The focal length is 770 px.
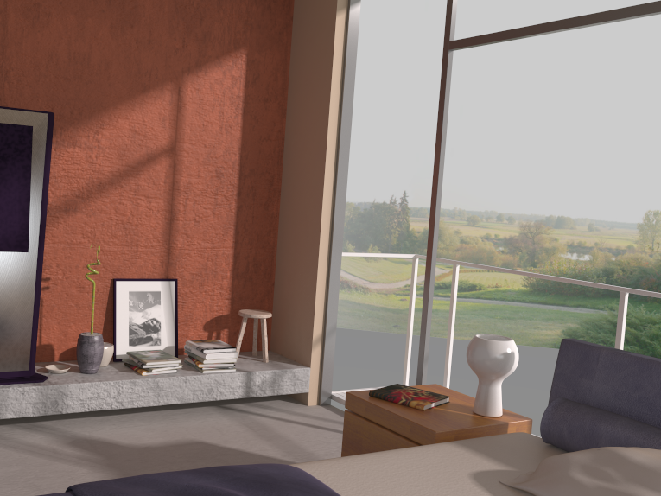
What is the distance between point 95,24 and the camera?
16.0 feet

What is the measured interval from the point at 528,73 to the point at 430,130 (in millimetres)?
3057

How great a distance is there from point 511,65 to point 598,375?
19.7 m

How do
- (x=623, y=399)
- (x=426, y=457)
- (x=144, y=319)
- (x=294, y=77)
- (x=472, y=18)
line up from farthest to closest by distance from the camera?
(x=472, y=18) → (x=294, y=77) → (x=144, y=319) → (x=623, y=399) → (x=426, y=457)

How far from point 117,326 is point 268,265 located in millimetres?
1241

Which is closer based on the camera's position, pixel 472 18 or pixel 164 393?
pixel 164 393

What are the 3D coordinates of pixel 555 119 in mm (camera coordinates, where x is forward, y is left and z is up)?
(21547, -6206, 3556)

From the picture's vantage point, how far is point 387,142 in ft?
72.2

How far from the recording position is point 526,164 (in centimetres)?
2170

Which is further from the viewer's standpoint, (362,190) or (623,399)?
(362,190)

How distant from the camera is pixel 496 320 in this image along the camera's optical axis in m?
22.0

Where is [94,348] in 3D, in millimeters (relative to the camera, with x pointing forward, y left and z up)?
(4657, 1453, -621)

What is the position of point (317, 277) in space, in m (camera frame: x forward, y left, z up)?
(5.34, 0.09, -0.21)

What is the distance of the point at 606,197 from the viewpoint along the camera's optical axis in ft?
70.7

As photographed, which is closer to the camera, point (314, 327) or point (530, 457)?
point (530, 457)

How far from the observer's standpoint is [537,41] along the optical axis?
21.5 metres

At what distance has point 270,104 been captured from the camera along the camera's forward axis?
18.5ft

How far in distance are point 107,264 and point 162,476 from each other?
3.00 metres

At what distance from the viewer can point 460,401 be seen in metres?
3.63

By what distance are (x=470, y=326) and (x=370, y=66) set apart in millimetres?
7955

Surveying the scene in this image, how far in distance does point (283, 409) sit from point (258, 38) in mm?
2655

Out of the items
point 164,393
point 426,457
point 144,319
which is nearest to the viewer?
point 426,457

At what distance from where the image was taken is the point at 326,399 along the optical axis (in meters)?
5.44
